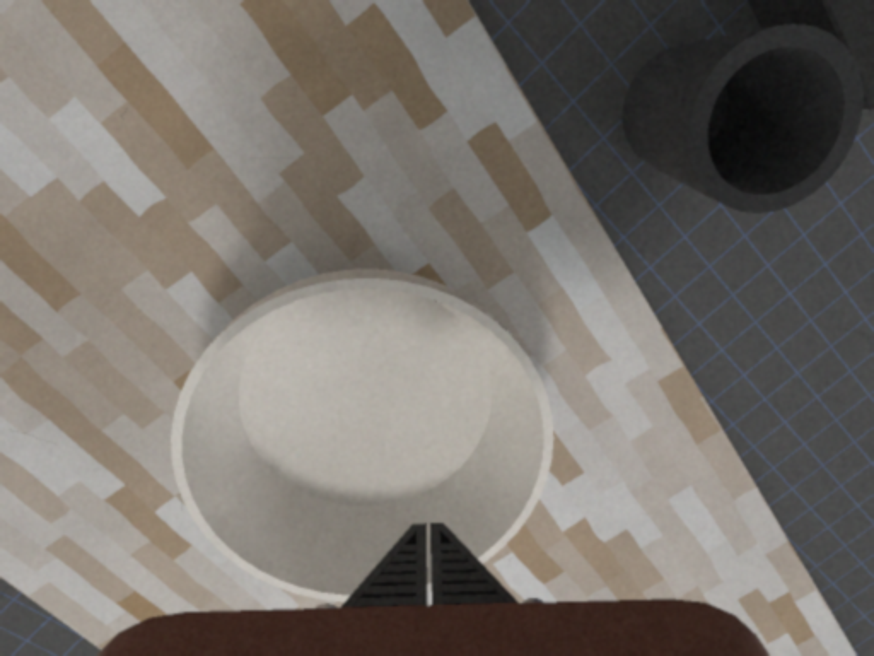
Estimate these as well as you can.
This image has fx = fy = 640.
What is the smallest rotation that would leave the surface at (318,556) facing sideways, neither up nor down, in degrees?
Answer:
roughly 14°
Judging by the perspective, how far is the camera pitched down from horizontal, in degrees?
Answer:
roughly 67°
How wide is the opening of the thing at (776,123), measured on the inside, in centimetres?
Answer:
roughly 3.2 centimetres
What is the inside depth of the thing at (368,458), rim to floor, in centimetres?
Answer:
roughly 3.3 centimetres
